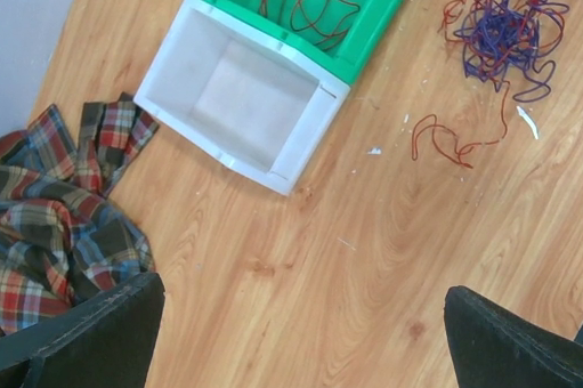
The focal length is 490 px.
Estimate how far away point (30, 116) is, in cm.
67.7
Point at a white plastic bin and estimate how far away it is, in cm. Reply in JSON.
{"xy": [233, 89], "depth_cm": 54.5}
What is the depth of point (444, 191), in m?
0.451
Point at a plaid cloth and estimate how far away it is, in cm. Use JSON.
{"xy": [62, 247], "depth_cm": 58.4}
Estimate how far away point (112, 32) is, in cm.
62.3
